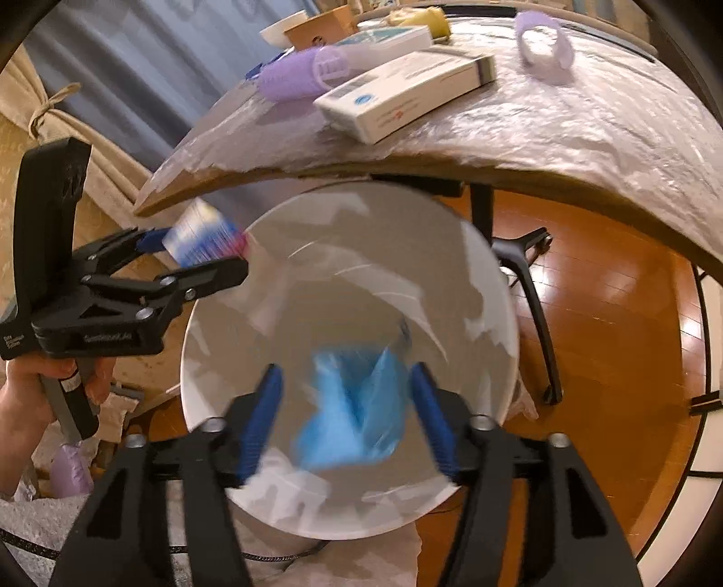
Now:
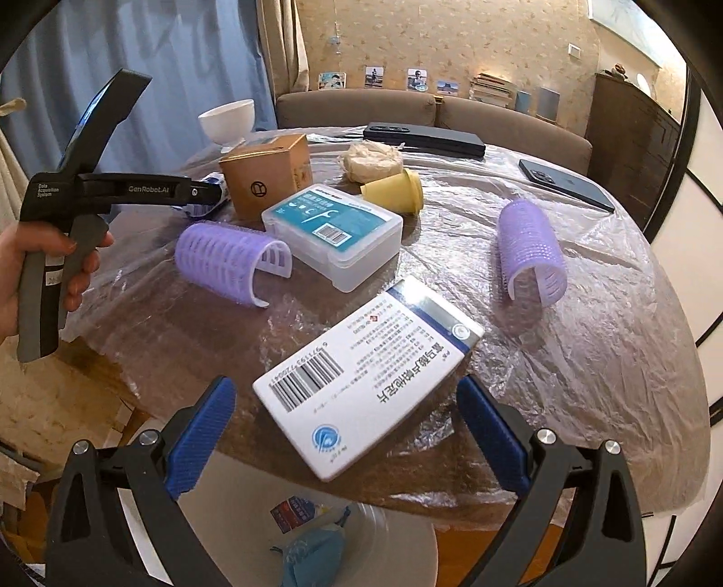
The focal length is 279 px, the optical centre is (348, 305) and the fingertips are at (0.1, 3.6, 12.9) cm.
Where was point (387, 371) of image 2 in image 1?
[412, 69]
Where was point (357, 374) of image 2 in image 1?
[389, 75]
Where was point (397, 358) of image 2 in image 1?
[420, 65]
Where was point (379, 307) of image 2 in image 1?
[409, 56]
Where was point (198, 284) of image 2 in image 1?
[279, 98]
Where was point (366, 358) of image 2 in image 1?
[396, 69]
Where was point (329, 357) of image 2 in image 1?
[370, 75]
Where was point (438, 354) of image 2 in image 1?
[452, 61]
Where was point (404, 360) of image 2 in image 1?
[425, 65]
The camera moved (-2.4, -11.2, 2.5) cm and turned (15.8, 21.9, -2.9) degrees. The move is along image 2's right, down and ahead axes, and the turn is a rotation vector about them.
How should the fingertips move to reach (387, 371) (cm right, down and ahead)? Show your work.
Match in image 1: (412, 69)
Lens distortion: too large to triangulate
Estimated depth: about 11.0 cm
Right of the camera = (x - centre x) * depth / focal length = (387 - 348) * 11.0 / 279 = 1.5 cm
Down from the camera = (y - centre y) * depth / focal length = (371 - 305) * 11.0 / 279 = 2.6 cm
Offset = (right, down, depth) - fingertips = (1.5, 2.6, 11.0) - (0.1, 3.6, 12.9) = (1.4, -1.0, -1.9) cm
Between the fingers? maybe
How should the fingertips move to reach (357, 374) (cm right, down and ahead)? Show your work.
Match in image 1: (389, 75)
Lens distortion: too large to triangulate
Estimated depth: about 11.0 cm
Right of the camera = (x - centre x) * depth / focal length = (357 - 348) * 11.0 / 279 = 0.4 cm
Down from the camera = (y - centre y) * depth / focal length = (374 - 305) * 11.0 / 279 = 2.7 cm
Offset = (right, down, depth) - fingertips = (0.4, 2.7, 11.0) - (0.1, 3.6, 12.9) = (0.3, -0.9, -1.9) cm
Between the fingers? maybe
